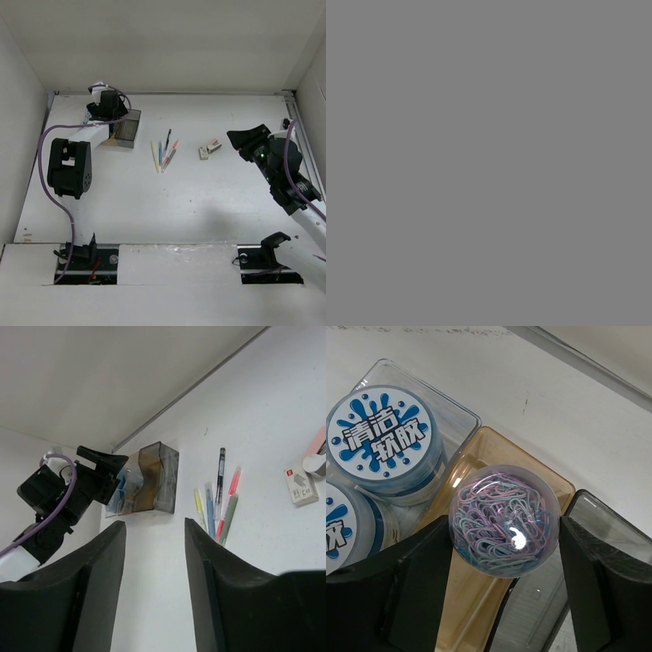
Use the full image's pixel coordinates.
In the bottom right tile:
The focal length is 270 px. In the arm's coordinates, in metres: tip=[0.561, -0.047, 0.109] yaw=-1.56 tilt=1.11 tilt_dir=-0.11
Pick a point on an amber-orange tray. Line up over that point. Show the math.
Amber-orange tray: pixel (468, 598)
Where the gripper would land: (506, 521)
Offset right in the picture ~ -0.014 m
Offset up in the picture ~ -0.056 m
Picture right, in the arm's axes = (cos(yaw), sin(yaw)) = (cos(-1.56), sin(-1.56)) = (0.011, -1.000)
Picture up, in the arm's axes = (-sin(yaw), cos(yaw)) = (1.000, 0.011)
Move = offset right * picture right + offset up * picture up = -0.014 * (0.011, -1.000) + (-0.056) * (1.000, 0.011) = (-0.056, 0.013) m
New position = tip + move = (0.561, -0.047) + (-0.056, 0.013) = (0.505, -0.034) m
Distance to move = sqrt((-0.056)**2 + 0.013**2) = 0.057 m
Lined up already (within 0.02 m)? 0.057 >= 0.02, so no
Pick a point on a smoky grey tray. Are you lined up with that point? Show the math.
Smoky grey tray: pixel (603, 530)
Where the gripper would land: (506, 521)
Offset right in the picture ~ 0.076 m
Offset up in the picture ~ -0.003 m
Picture right, in the arm's axes = (cos(yaw), sin(yaw)) = (cos(-1.56), sin(-1.56)) = (0.011, -1.000)
Picture up, in the arm's axes = (-sin(yaw), cos(yaw)) = (1.000, 0.011)
Move = offset right * picture right + offset up * picture up = 0.076 * (0.011, -1.000) + (-0.003) * (1.000, 0.011) = (-0.002, -0.076) m
New position = tip + move = (0.561, -0.047) + (-0.002, -0.076) = (0.559, -0.123) m
Distance to move = sqrt((-0.002)**2 + (-0.076)**2) = 0.076 m
Lined up (within 0.02 m)? 0.076 >= 0.02, so no
